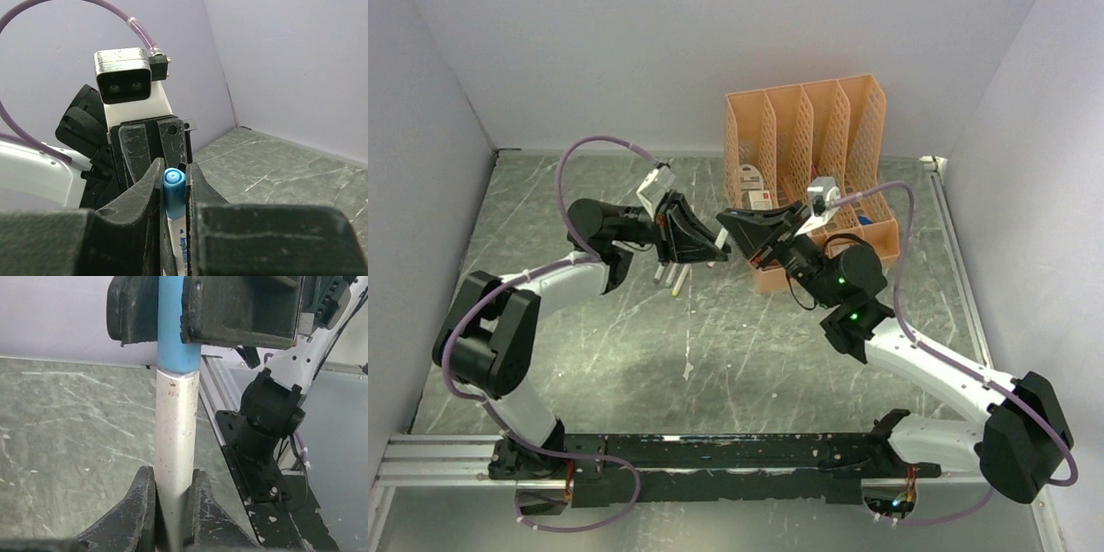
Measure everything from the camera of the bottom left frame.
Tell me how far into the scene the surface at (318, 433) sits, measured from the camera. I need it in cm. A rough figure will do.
About 71 centimetres from the camera.
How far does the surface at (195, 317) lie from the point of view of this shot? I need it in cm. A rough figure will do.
Roughly 10 centimetres from the viewpoint.
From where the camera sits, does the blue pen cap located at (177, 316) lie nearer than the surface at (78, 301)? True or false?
true
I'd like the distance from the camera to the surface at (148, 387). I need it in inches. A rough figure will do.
I'd estimate 27 inches.
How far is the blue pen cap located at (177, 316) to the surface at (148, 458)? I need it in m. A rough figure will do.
approx 0.46 metres
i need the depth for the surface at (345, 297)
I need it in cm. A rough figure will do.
It's 28 centimetres away.
